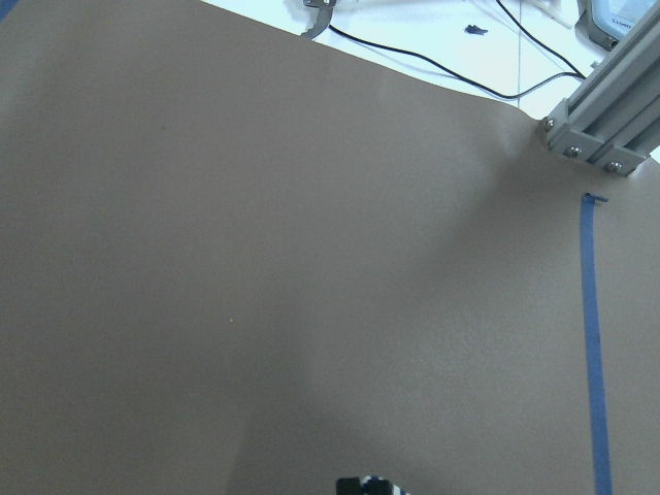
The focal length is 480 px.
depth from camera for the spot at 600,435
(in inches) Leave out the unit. 10.0
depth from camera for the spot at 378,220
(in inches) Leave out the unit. 11.2
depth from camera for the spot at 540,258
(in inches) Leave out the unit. 11.8
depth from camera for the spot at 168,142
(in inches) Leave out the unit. 10.8
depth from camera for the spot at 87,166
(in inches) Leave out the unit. 10.1
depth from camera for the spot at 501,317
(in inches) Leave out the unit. 10.8
